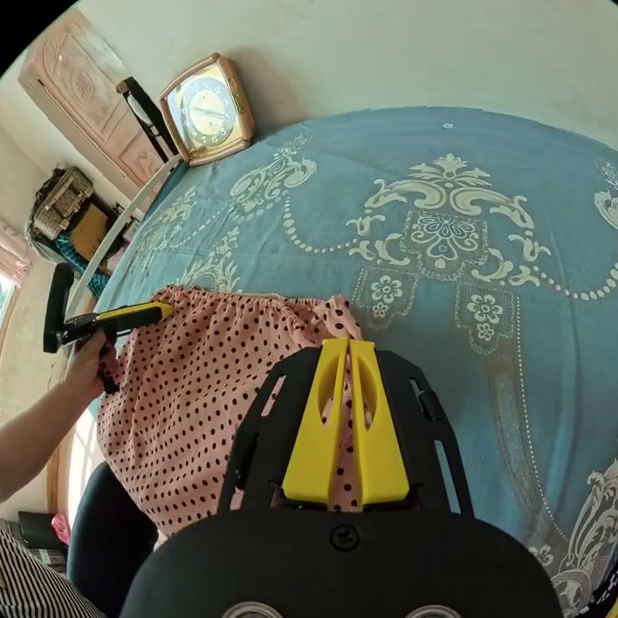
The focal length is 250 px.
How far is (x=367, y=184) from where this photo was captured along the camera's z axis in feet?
1.211

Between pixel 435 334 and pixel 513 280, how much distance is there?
114mm

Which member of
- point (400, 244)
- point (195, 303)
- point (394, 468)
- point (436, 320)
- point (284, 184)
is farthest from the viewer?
point (284, 184)

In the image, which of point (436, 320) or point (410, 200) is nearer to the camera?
point (436, 320)

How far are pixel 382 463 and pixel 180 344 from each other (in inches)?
13.78

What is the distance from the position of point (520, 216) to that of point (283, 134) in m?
0.649

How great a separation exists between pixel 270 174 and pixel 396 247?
387 millimetres

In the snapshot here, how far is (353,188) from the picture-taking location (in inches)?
14.83

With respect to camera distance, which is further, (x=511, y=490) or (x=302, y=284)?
(x=302, y=284)

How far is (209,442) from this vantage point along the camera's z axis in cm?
24.2

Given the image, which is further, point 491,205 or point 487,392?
point 491,205

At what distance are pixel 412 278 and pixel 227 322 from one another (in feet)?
0.792

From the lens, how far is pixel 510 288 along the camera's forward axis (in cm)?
20.3

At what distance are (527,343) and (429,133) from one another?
0.440m

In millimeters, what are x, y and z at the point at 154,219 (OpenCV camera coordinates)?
(-539, -321, 752)

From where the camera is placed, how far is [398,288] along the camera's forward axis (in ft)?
0.845

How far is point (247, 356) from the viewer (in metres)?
0.294

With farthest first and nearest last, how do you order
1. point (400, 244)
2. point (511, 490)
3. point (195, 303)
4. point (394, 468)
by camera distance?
point (195, 303), point (400, 244), point (511, 490), point (394, 468)

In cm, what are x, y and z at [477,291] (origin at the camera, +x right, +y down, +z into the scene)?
(17.3, -2.5, 21.7)

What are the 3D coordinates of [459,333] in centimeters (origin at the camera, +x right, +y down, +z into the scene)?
(14.3, 1.9, 20.5)

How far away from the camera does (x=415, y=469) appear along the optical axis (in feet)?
0.179

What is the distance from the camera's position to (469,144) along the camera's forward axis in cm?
33.4

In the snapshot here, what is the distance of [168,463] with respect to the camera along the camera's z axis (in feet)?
0.830
